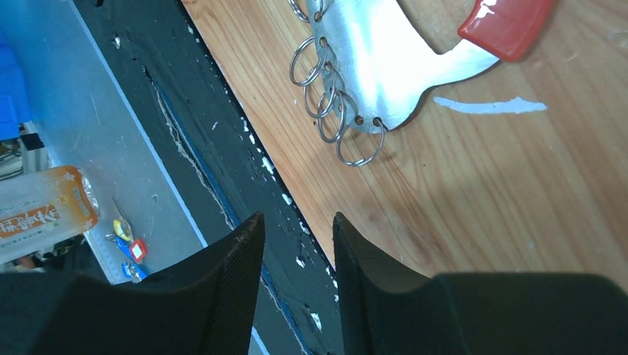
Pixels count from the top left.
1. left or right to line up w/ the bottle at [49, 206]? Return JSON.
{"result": "left"}
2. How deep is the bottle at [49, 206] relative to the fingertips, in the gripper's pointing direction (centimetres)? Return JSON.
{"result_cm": 14.9}
